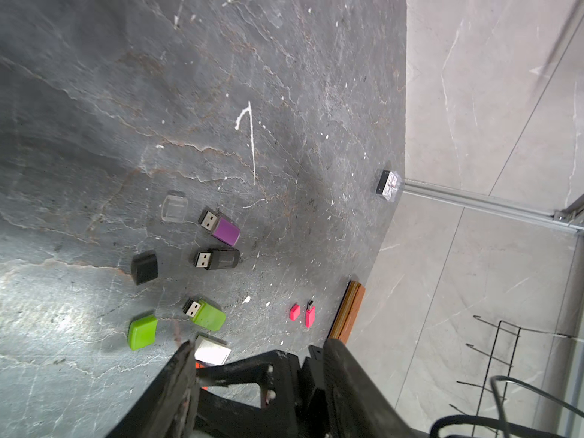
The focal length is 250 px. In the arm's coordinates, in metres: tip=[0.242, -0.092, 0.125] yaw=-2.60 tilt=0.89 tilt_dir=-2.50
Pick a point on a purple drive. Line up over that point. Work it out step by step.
Purple drive: pixel (223, 230)
Going straight down, the gripper lands at: (124, 255)
Error right in the picture: about 0.077 m
Error up in the picture: about -0.009 m (as if seen from straight overhead; perspective puts the point's pixel above the landing spot)
Picture right, in the arm's axes = (cos(yaw), sin(yaw)) = (cos(-2.60), sin(-2.60)) = (-0.857, -0.516)
Picture up, in the arm's axes = (-sin(yaw), cos(yaw)) = (0.516, -0.857)
Move = error right * picture right + error up * picture up = 0.077 * (-0.857, -0.516) + (-0.009) * (0.516, -0.857) = (-0.071, -0.032) m
New position = tip + move = (0.242, -0.092) + (-0.071, -0.032) = (0.171, -0.124) m
Distance to move = sqrt((-0.071)^2 + (-0.032)^2) = 0.078 m
Lined up before the move (within 0.02 m)? 0.078 >= 0.02, so no
